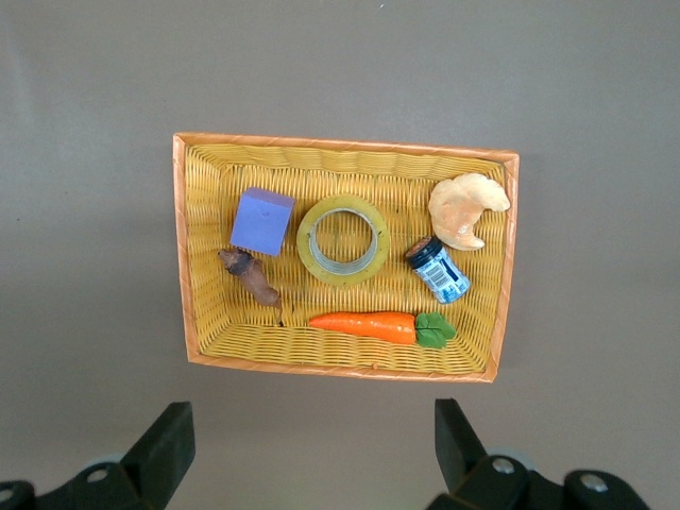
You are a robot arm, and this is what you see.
**Question:** Tell me if the point at (419, 272) is beyond 900 mm from the camera.
**Answer:** No.

**Question:** Depth of the point at (374, 44) from the viewer?
**Answer:** About 494 mm.

**Question:** Camera-to-point at (338, 283) range?
**Answer:** About 506 mm.

**Question:** what depth is the point at (624, 102) at
**Answer:** About 500 mm.

**Question:** What distance separates the point at (114, 451) from the camera?
**Answer:** About 614 mm.

**Question:** What's the length of the vector from the point at (624, 102) to the point at (419, 272)?
**Answer:** About 326 mm.

**Question:** I'd like to know the distance between the point at (338, 283) and the point at (449, 277).
**Answer:** About 139 mm.

**Question:** how far away is the point at (449, 277) from the camera in this shot
**Answer:** About 510 mm.

